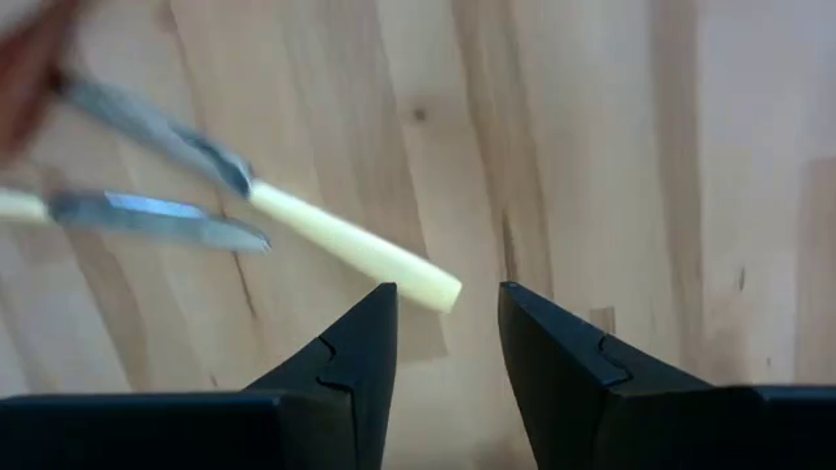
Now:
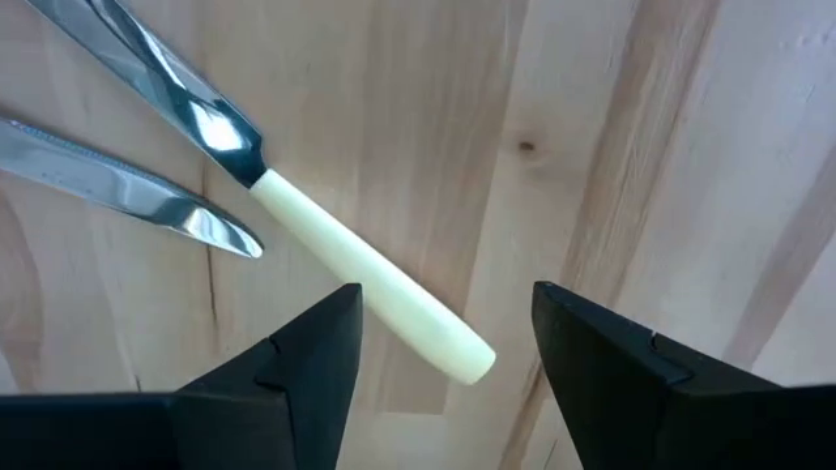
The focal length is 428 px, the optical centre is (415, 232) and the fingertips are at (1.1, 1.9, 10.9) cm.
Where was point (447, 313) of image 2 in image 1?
[422, 264]
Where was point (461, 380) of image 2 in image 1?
[444, 310]
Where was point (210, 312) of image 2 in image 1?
[248, 306]
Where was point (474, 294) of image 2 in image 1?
[428, 238]
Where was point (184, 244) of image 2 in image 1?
[220, 255]
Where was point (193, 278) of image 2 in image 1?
[231, 281]
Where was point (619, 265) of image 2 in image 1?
[531, 181]
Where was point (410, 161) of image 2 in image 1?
[345, 150]
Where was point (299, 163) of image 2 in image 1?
[276, 172]
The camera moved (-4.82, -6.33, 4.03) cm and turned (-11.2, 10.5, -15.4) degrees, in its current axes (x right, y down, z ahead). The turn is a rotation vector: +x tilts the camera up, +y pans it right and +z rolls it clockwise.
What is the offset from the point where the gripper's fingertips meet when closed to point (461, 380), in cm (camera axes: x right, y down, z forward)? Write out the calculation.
Match in image 1: (444, 310)
Lens distortion: small
With the camera's turn undone = (444, 310) rotated by (11.2, -10.5, 15.4) degrees = (356, 221)
Parallax in y = 221 - 380 = -159 px
Pixels from centre = 221 - 232 = -11 px
Depth = (focal length * move down - pixels from centre * move ahead) / parallax = (428 * (-6.33) - (-11) * 4.03) / (-159) = (-2709.24 - (-44.33)) / (-159) = -2664.91 / (-159) = 16.8 cm
Right of the camera = (x - centre x) * depth / focal length = (461 - 415) * 16.8 / 428 = 1.8 cm
Down from the camera = (y - centre y) * depth / focal length = (380 - 232) * 16.8 / 428 = 5.8 cm
Offset = (right, down, depth) - fingertips = (1.8, 5.8, 16.8) - (1.1, 1.9, 10.9) = (0.7, 3.9, 5.9) cm
Would the fingertips close on that exact spot? no
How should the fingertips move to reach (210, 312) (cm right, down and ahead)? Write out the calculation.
Match in image 1: (248, 306)
Lens distortion: small
With the camera's turn undone = (248, 306) rotated by (11.2, -10.5, 15.4) degrees = (147, 163)
Parallax in y = 163 - 312 = -149 px
Pixels from centre = 163 - 232 = -69 px
Depth = (focal length * move down - pixels from centre * move ahead) / parallax = (428 * (-6.33) - (-69) * 4.03) / (-149) = (-2709.24 - (-278.07)) / (-149) = -2431.17 / (-149) = 16.3 cm
Right of the camera = (x - centre x) * depth / focal length = (210 - 415) * 16.3 / 428 = -7.8 cm
Down from the camera = (y - centre y) * depth / focal length = (312 - 232) * 16.3 / 428 = 3.0 cm
Offset = (right, down, depth) - fingertips = (-7.8, 3.0, 16.3) - (1.1, 1.9, 10.9) = (-8.9, 1.1, 5.4) cm
Would the fingertips close on that exact spot? no
